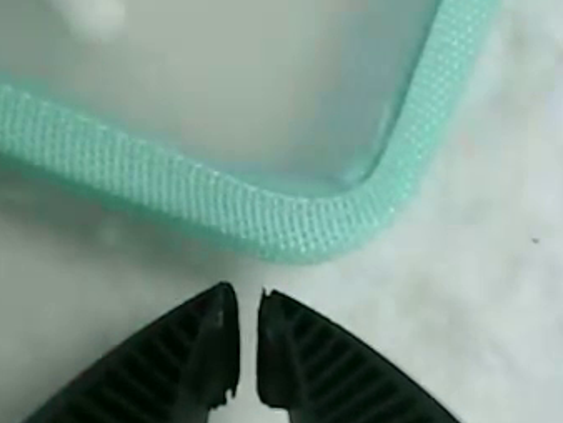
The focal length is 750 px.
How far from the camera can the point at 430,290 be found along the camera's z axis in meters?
0.16

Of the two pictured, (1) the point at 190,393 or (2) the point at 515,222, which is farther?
(2) the point at 515,222

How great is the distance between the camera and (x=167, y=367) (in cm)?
11.8

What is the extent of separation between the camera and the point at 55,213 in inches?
6.18

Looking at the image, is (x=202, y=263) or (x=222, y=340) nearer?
(x=222, y=340)

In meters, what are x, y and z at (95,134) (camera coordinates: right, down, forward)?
(-0.035, -0.015, 0.145)

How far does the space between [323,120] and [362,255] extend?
3.0 cm

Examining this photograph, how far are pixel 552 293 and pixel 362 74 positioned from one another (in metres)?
0.06

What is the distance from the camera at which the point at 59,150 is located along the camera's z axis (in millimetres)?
144

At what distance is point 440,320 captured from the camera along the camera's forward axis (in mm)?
160

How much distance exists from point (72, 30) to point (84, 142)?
3.1cm

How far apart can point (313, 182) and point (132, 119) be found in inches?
1.60

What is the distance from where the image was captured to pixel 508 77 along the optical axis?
0.17 metres

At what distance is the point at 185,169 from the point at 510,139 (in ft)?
0.24

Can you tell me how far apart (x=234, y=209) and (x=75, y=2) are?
58mm

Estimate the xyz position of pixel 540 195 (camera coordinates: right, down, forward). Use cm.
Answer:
(5.7, -0.4, 16.5)

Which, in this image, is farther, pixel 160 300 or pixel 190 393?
pixel 160 300

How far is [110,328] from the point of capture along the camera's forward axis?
0.508 feet

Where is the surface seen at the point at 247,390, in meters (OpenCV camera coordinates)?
(-0.007, 0.037, 0.156)

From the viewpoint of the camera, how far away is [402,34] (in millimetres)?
166

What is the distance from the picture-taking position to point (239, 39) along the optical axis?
16.4 centimetres
